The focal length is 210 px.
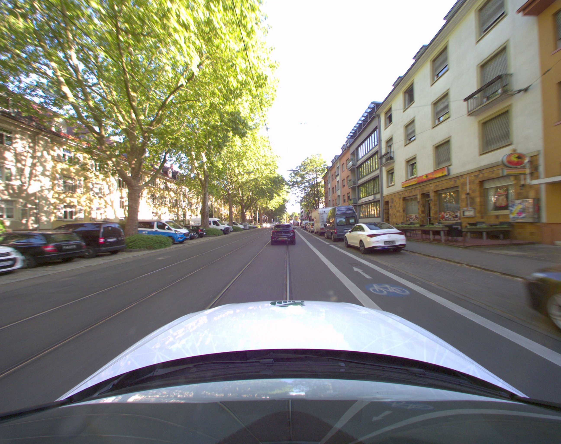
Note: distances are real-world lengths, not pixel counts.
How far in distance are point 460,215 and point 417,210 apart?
446 centimetres

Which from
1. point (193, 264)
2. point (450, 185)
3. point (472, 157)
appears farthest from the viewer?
point (450, 185)

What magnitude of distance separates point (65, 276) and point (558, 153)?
18702 millimetres

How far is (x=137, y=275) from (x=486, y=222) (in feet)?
51.5

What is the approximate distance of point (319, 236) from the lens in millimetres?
22104

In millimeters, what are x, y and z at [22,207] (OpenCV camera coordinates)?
(-22173, -1146, 17797)

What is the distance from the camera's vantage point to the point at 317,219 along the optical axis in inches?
918

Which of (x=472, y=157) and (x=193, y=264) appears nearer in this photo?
(x=193, y=264)

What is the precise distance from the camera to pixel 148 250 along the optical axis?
1334cm

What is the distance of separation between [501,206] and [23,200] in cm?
3577

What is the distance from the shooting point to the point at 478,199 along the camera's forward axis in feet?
38.5

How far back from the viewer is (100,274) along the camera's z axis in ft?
23.5

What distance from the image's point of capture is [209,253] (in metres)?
10.9

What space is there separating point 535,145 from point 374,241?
8.06m

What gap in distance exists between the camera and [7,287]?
19.1 feet

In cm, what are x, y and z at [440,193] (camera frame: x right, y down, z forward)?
(1140, -195, 1532)

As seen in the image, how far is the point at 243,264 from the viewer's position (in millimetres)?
7783

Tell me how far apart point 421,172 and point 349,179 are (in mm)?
16433

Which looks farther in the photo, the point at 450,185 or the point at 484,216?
the point at 450,185

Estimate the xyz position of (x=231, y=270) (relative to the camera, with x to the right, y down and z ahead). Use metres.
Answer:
(-1.70, 1.59, 6.80)

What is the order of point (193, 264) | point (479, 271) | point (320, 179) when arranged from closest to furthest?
point (479, 271) < point (193, 264) < point (320, 179)

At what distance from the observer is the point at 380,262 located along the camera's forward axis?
25.0 ft

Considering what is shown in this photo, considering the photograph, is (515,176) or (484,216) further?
(484,216)
